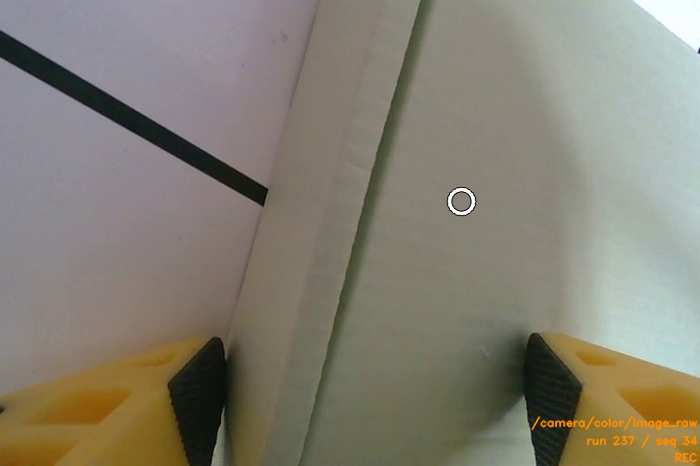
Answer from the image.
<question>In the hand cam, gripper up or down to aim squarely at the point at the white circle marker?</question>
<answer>Up.</answer>
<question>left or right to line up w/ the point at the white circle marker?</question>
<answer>Right.</answer>
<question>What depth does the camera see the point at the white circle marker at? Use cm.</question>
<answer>8 centimetres.</answer>
